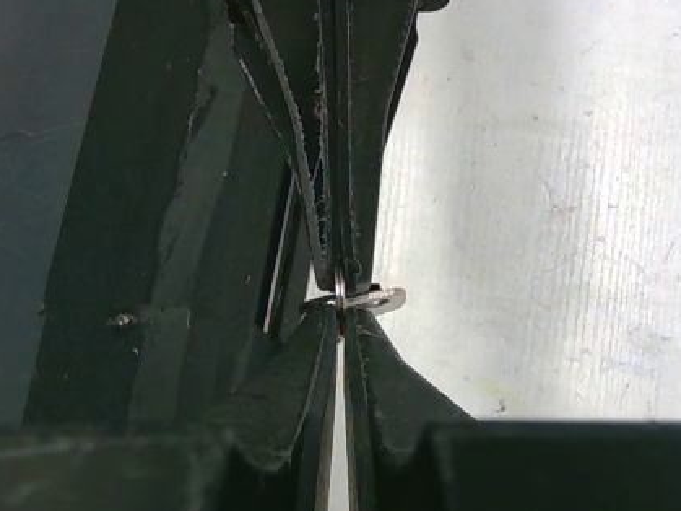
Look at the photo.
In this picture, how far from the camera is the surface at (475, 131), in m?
0.340

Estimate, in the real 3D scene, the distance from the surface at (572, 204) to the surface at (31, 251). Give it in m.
0.311

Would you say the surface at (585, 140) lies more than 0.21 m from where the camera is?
Yes

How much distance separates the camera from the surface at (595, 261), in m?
0.312

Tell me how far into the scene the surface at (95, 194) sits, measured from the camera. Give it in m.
0.385

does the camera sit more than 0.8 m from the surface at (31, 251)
No

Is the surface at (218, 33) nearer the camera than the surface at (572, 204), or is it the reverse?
surface at (572, 204)

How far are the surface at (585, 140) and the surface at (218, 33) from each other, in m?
0.224

